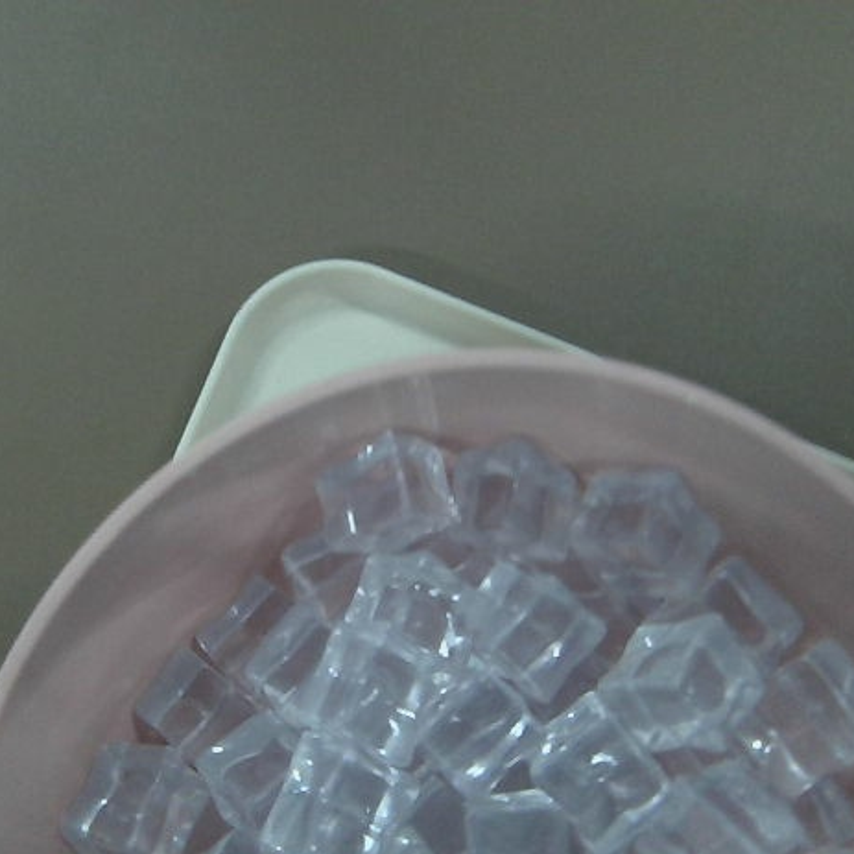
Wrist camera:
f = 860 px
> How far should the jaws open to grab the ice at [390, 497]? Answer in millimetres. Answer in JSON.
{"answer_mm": 31}
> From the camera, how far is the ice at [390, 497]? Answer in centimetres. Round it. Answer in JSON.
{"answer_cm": 20}
